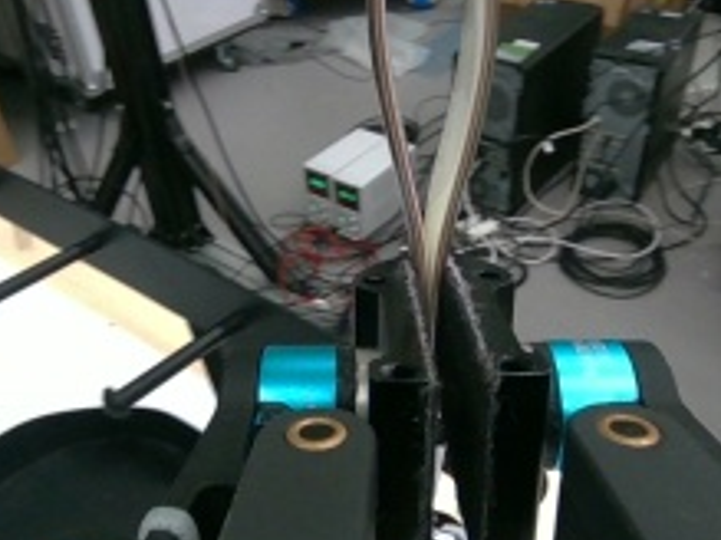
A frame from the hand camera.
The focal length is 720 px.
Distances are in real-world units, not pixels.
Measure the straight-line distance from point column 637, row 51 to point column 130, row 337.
4.2 ft
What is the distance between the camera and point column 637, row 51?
4.7 ft
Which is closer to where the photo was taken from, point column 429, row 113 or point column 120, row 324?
point column 120, row 324
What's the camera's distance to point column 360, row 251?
5.1 ft
